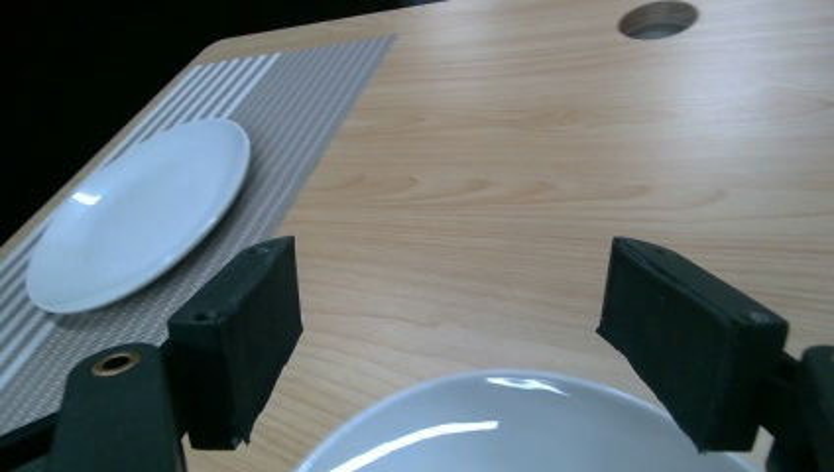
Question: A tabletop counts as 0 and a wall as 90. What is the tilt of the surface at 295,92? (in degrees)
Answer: ~1 deg

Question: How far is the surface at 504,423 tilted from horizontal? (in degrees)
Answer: ~14 deg

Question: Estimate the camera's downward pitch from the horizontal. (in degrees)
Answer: ~48 deg

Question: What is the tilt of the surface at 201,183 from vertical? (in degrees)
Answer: ~85 deg

